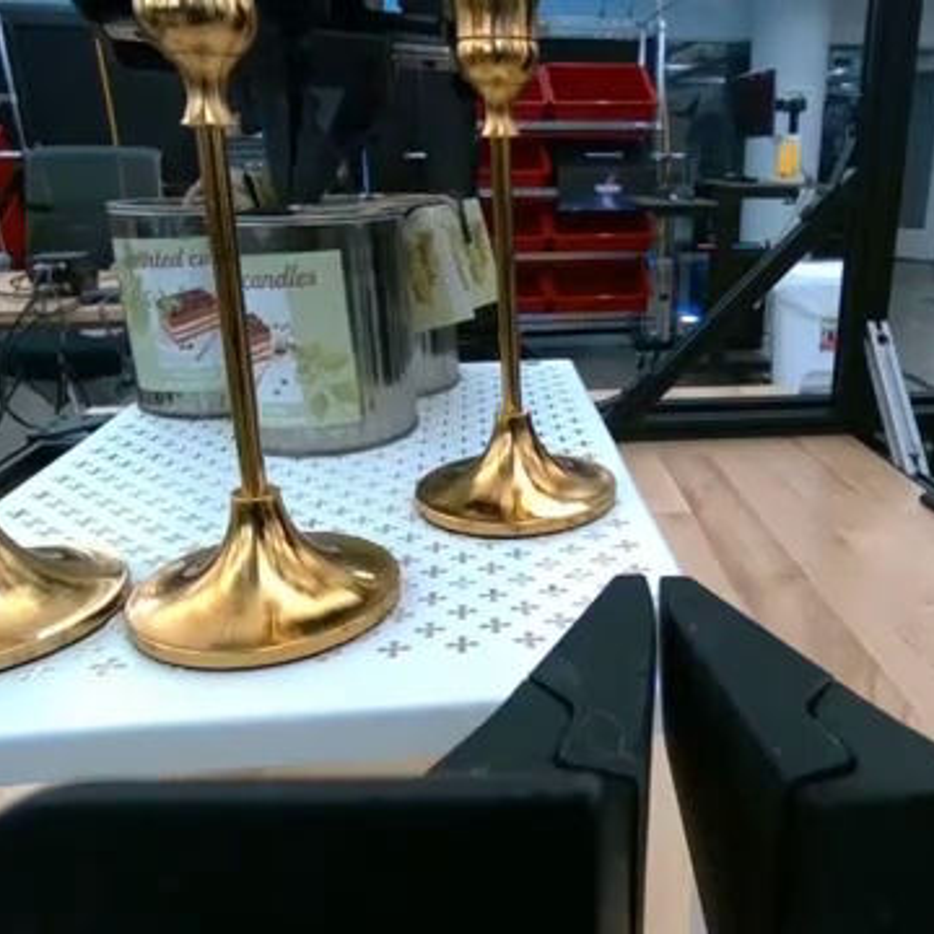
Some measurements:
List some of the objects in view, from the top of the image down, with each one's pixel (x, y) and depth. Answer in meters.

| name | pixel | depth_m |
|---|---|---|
| red storage bin | [574, 89] | 3.579 |
| gray office chair | [68, 188] | 2.732 |
| red storage bin | [572, 232] | 3.688 |
| red storage bin | [574, 286] | 3.869 |
| metal tin can | [330, 335] | 0.312 |
| gold candlestick holder | [514, 486] | 0.267 |
| gold candlestick holder | [271, 592] | 0.197 |

